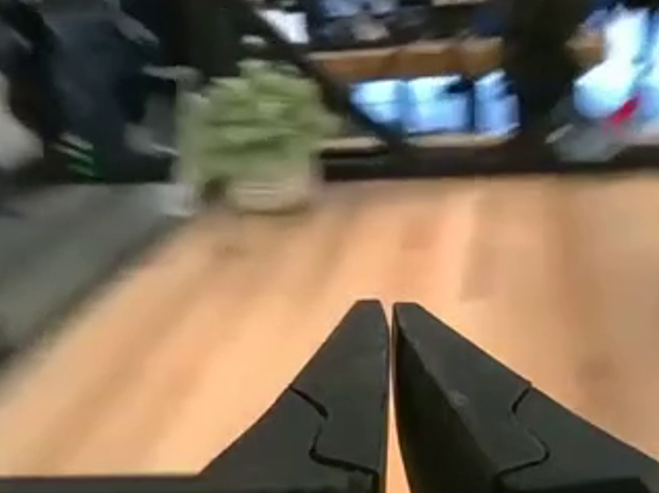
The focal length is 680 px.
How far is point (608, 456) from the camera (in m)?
0.06
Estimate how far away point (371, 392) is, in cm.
7.5
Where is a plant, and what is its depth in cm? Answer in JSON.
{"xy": [255, 125], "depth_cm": 64.2}
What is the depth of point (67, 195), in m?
0.88
